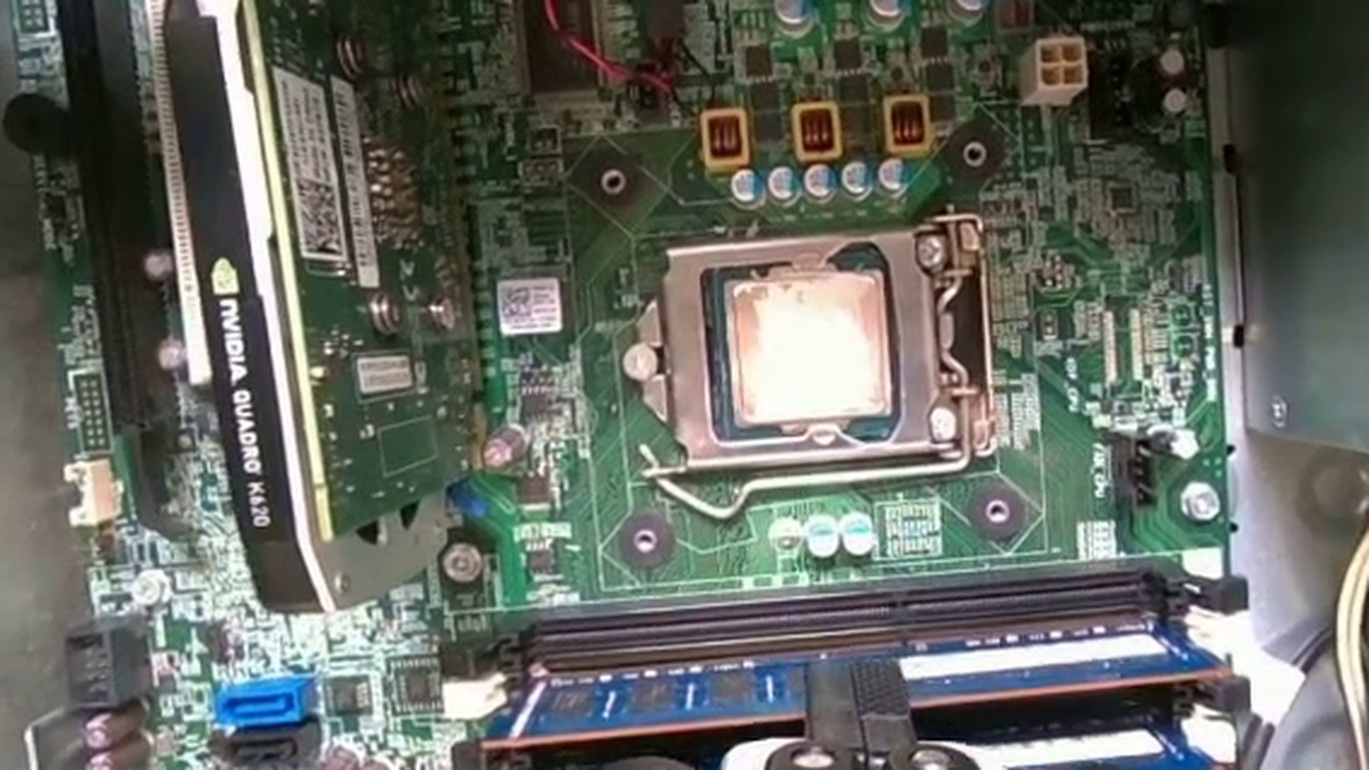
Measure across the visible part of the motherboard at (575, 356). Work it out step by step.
True span ≈ 24.4 cm
Edge pixels: (62, 379), (1218, 328)
Apparent span = √((1218 − 62)² + (379 − 328)²) = 1157 px
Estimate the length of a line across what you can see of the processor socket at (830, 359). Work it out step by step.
True span ≈ 7.3 cm
Edge pixels: (637, 382), (985, 342)
Apparent span = √((985 − 637)² + (382 − 342)²) = 350 px
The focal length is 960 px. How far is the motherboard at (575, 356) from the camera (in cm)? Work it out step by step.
Depth = focal length × true span ÷ apparent span = 960 × 24.4 ÷ 1157 = 20.2 cm
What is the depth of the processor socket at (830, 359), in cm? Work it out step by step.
Depth = focal length × true span ÷ apparent span = 960 × 7.3 ÷ 350 = 20.0 cm
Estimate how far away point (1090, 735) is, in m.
0.186
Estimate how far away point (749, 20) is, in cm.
19.5
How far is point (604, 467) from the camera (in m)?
0.202
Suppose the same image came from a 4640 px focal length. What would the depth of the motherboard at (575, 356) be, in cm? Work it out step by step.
Depth = focal length × true span ÷ apparent span = 4640 × 24.4 ÷ 1157 = 97.9 cm
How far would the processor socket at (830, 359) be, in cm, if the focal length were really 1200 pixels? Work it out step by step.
Depth = focal length × true span ÷ apparent span = 1200 × 7.3 ÷ 350 = 25.0 cm
